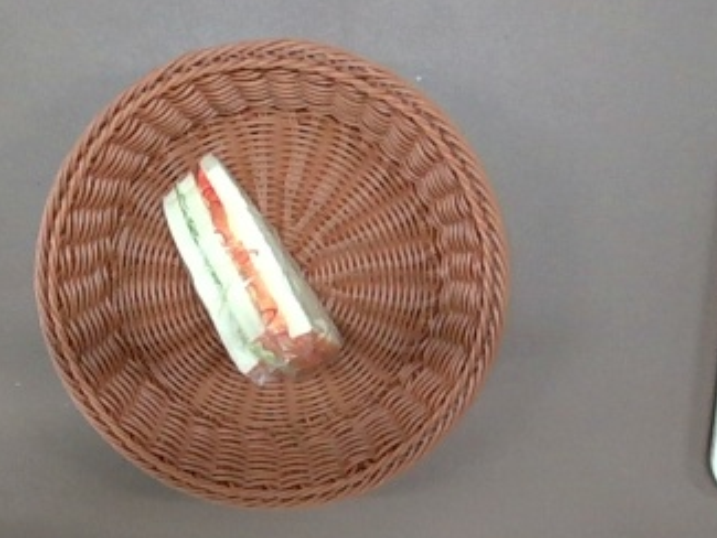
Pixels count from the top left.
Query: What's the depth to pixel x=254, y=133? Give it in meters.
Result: I'd say 0.565 meters.
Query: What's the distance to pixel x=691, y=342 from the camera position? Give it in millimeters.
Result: 615 millimeters, roughly.
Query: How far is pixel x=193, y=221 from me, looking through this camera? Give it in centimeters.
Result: Close to 52.4 centimeters.
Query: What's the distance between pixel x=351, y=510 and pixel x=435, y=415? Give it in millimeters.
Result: ~115 millimeters
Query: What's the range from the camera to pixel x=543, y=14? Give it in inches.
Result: Maybe 22.8 inches.
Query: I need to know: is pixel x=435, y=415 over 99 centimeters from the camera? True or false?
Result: false
